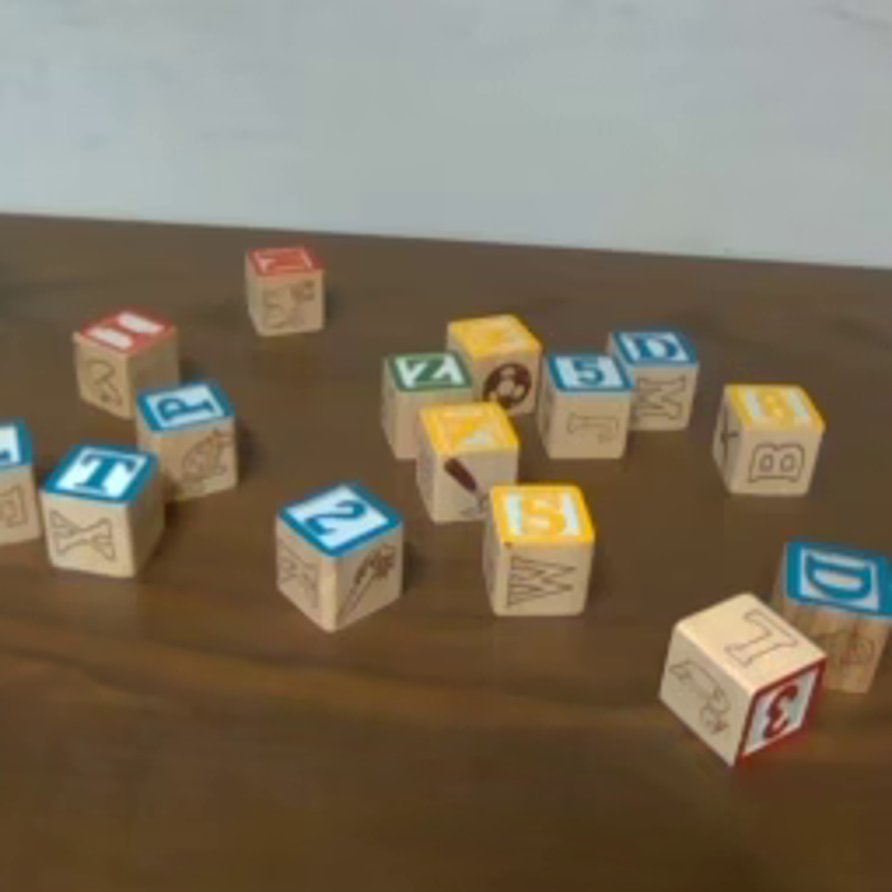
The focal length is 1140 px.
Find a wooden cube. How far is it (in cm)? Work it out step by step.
Position in the image: (739, 690)
Opposite edges: (684, 620), (796, 731)
Size in the image = sqrt((796 - 684)^2 + (731 - 620)^2) = 158 px
True size: about 4.5 cm
Depth = focal length * true size / size in the image = 1140 * 4.5 / 158 = 32.5 cm
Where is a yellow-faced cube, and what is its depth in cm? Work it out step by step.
Position in the image: (771, 428)
Opposite edges: (769, 386), (769, 494)
Size in the image = 494 - 386 = 108 px
True size: about 4.0 cm
Depth = focal length * true size / size in the image = 1140 * 4.0 / 108 = 42.2 cm
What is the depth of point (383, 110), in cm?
58.5
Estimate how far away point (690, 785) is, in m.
0.307
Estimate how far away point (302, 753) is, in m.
0.312
